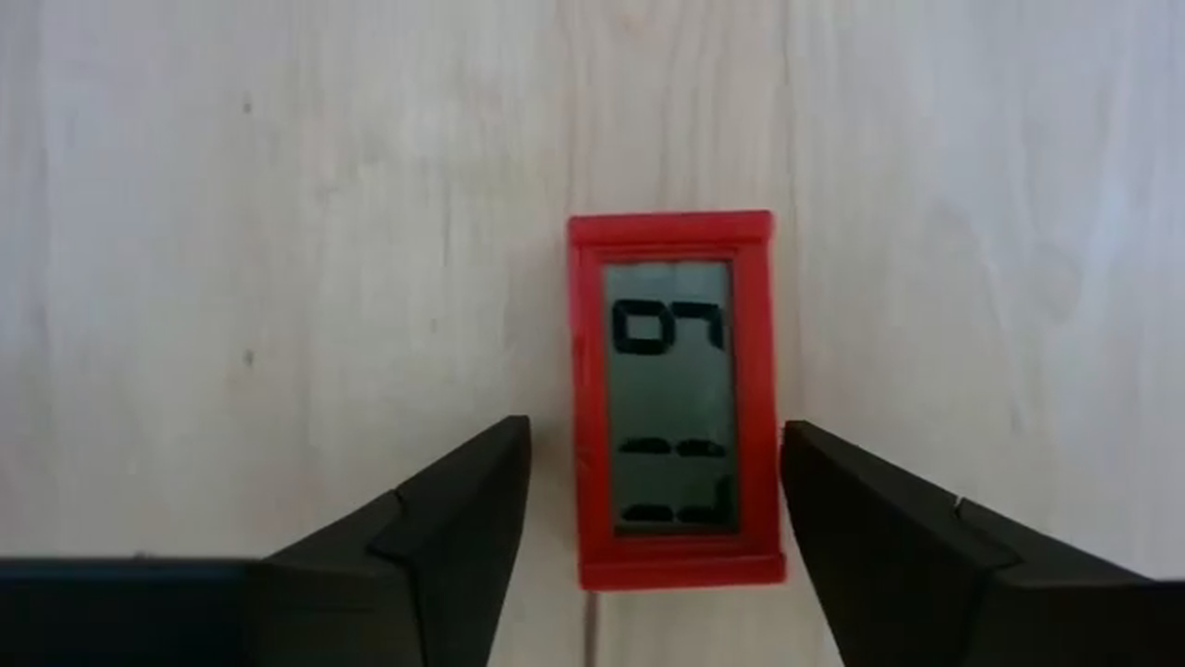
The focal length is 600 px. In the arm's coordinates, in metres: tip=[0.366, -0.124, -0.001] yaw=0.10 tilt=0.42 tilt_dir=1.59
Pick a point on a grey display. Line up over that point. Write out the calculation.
Grey display: at (671, 401)
Where the gripper would land: (653, 444)
Offset right in the picture ≈ 0.002 m
Offset up in the picture ≈ 0.008 m
Picture right, in the arm's axes = (cos(yaw), sin(yaw)) = (cos(0.10), sin(0.10)) = (0.995, 0.100)
Picture up, in the arm's axes = (-sin(yaw), cos(yaw)) = (-0.100, 0.995)
Move = offset right × picture right + offset up × picture up = 0.002 × (0.995, 0.100) + 0.008 × (-0.100, 0.995) = (0.001, 0.008) m
Target = tip + move = (0.366, -0.124) + (0.001, 0.008) = (0.367, -0.116) m
Distance to move = √(0.001² + 0.008²) = 0.008 m
Lined up already (within 0.02 m)? 0.008 < 0.02, so yes
